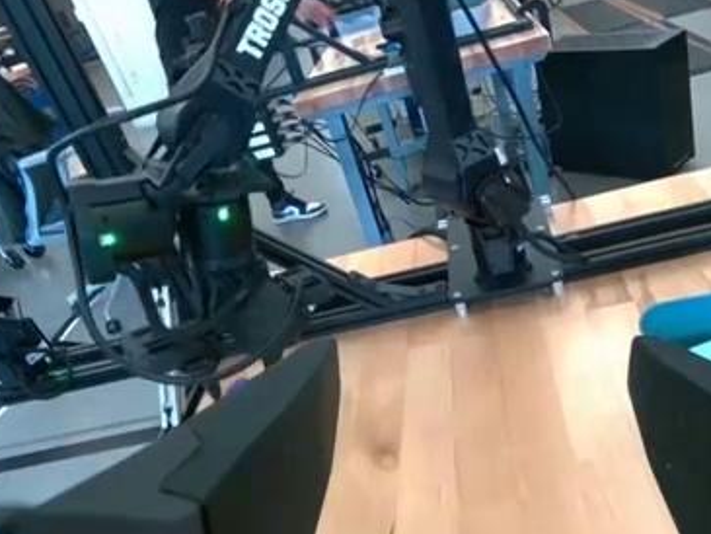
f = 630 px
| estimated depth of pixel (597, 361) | 539 mm |
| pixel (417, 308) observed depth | 696 mm |
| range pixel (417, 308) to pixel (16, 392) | 505 mm |
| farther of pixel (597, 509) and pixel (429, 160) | Pixel (429, 160) |
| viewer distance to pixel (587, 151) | 2491 mm |
